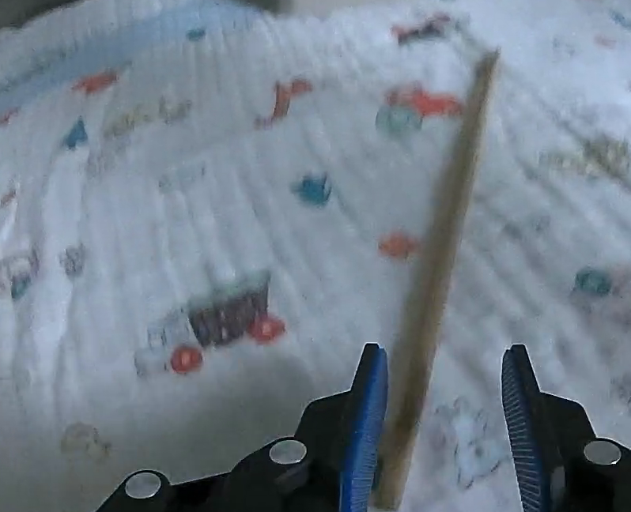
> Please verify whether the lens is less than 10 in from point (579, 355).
yep
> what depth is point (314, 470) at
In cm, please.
7.9 cm, roughly.
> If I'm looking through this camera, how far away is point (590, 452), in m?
It's 0.067 m away.
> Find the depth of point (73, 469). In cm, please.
About 13.8 cm.
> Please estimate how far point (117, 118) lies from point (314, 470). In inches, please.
Close to 9.1 in.
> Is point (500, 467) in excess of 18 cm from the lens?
nope
